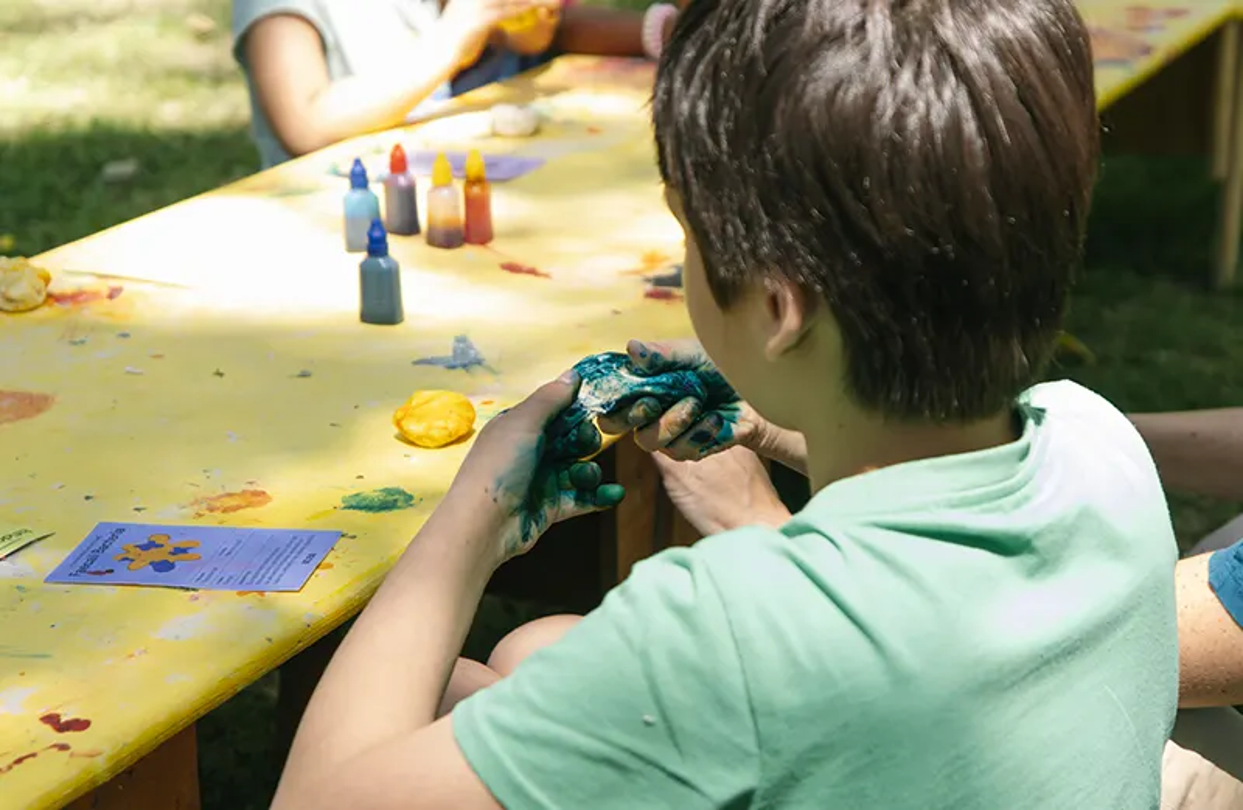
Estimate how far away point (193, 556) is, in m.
1.600
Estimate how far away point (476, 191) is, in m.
2.621
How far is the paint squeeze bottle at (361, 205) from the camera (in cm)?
254.1
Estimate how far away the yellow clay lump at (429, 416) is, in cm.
188.6
